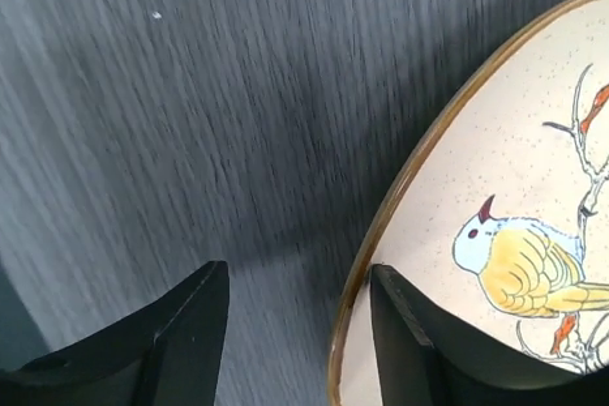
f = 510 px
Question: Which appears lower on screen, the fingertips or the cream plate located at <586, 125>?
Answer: the fingertips

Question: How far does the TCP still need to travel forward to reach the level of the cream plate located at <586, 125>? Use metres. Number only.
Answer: 0.046

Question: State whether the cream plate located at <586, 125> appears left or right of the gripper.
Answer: right

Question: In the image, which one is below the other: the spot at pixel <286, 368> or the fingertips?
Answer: the spot at pixel <286, 368>

